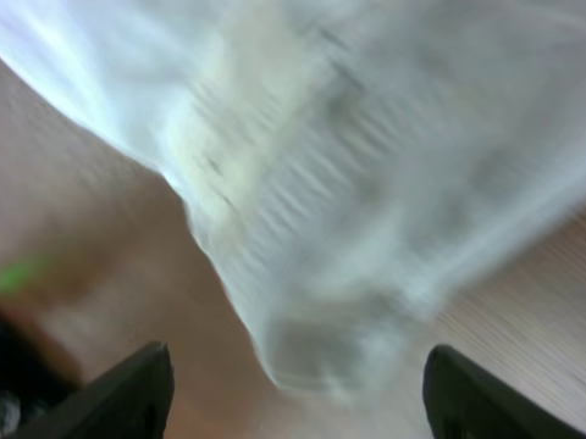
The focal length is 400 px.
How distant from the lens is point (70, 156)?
20.2 centimetres

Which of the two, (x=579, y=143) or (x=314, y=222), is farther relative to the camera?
(x=314, y=222)

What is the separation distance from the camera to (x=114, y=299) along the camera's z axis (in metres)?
0.231

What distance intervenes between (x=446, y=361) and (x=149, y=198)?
0.154 metres

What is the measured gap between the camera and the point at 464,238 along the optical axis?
14.0 centimetres

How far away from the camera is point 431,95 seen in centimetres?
12.7

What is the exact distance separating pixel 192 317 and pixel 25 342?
0.168 meters

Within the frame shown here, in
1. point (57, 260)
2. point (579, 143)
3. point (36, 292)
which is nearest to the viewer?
point (579, 143)

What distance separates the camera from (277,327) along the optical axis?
190 mm

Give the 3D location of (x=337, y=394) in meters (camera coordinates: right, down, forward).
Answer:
(0.022, 0.085, 0.192)

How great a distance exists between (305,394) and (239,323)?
4.9cm

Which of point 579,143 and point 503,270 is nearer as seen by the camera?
point 579,143

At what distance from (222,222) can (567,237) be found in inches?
5.24

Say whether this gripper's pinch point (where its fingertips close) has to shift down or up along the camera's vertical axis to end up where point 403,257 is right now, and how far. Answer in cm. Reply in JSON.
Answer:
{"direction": "up", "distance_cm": 2.0}

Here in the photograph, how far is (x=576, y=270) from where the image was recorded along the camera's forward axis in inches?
5.12

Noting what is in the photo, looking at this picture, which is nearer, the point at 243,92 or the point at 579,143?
the point at 579,143

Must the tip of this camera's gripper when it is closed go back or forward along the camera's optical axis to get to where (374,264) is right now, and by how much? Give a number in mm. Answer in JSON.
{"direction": "forward", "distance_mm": 63}

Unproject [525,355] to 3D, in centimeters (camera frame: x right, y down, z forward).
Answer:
(8.8, 5.2, 14.8)

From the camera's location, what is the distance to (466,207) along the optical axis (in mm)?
135

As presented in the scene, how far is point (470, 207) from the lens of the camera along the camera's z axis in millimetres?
134

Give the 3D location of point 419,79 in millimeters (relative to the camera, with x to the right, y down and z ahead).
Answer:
(41, -45, 127)

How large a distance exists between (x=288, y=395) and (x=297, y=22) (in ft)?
0.570

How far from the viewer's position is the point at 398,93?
0.131m

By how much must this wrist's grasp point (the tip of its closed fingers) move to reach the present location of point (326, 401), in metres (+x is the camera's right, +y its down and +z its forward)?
(0.016, 0.056, 0.101)

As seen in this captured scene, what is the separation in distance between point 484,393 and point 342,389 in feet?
0.437

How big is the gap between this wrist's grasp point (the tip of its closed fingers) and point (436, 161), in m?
0.081

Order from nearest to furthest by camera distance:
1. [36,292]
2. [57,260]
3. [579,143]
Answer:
[579,143] → [57,260] → [36,292]
